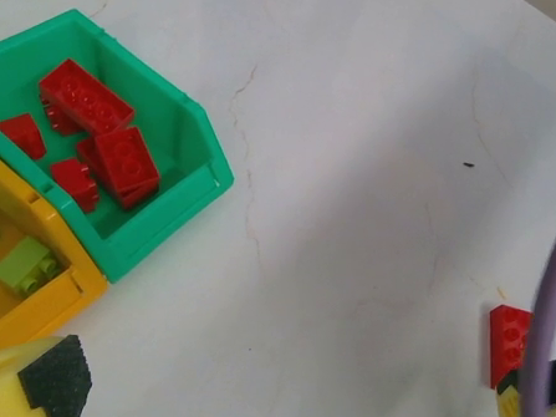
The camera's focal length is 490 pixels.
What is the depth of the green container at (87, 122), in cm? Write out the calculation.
Physical span: about 18.4 cm
Edge pixels: (7, 38), (183, 223)
Span in the image = sqrt((183 - 7)^2 + (223 - 38)^2) = 255 px
Depth = focal length * physical span / span in the image = 490 * 18.4 / 255 = 35.4 cm
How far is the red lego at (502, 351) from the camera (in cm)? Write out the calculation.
Physical span: about 6.3 cm
Edge pixels: (495, 386), (512, 308)
Span in the image = sqrt((512 - 495)^2 + (386 - 308)^2) = 80 px
Depth = focal length * physical span / span in the image = 490 * 6.3 / 80 = 38.6 cm
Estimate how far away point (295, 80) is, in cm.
50.5
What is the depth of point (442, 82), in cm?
55.5
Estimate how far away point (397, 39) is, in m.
0.579
